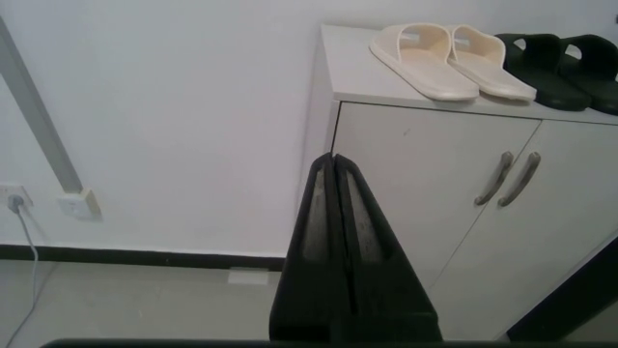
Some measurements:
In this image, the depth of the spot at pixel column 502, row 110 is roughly 39.7 cm.
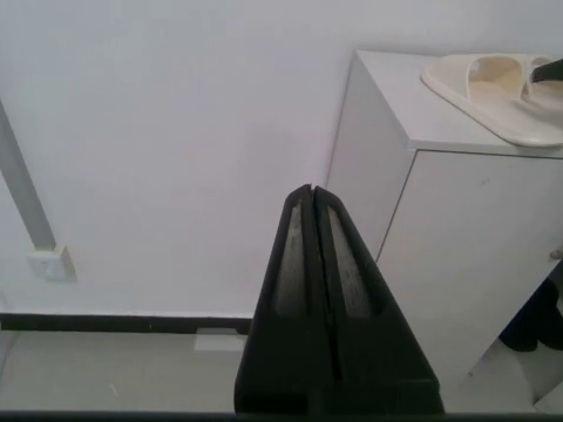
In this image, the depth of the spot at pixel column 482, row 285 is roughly 55.5 cm.
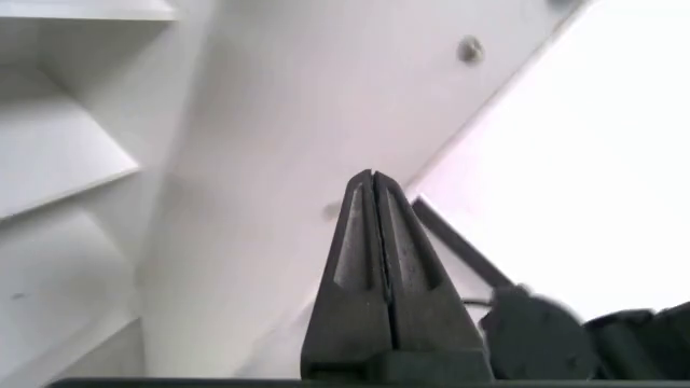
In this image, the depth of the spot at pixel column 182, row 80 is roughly 34.5 cm.
